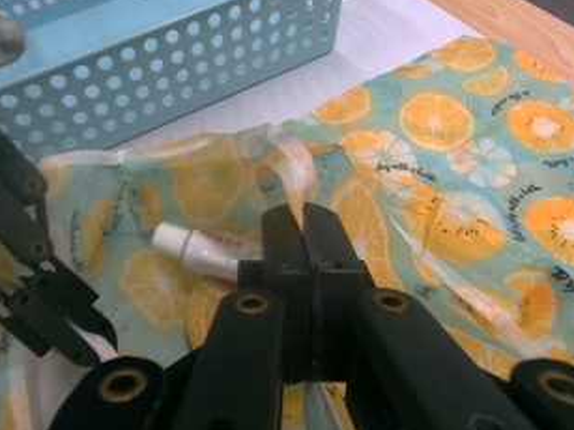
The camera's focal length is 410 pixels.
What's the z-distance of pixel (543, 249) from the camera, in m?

0.230 m

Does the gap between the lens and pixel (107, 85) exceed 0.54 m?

no

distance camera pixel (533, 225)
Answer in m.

0.241 m

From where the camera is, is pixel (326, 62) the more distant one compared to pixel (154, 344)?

yes

